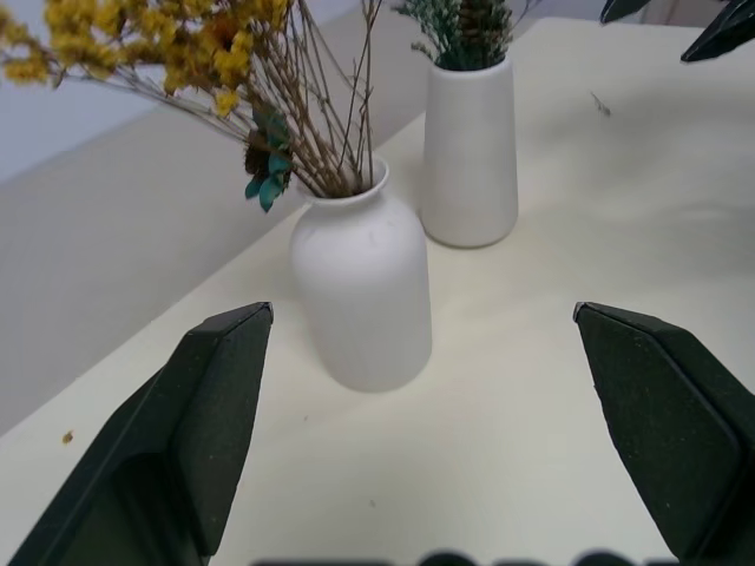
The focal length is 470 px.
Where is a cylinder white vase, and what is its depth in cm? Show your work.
Pixel: (467, 195)
Edges: (425, 152), (514, 152)
Apparent size = 514 − 425 = 89 px
Physical size ≈ 6.6 cm
Distance = focal length × physical size / apparent size = 470 × 6.6 / 89 = 34.9 cm
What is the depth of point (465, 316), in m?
0.338
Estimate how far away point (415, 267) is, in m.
0.250
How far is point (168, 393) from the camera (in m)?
0.065
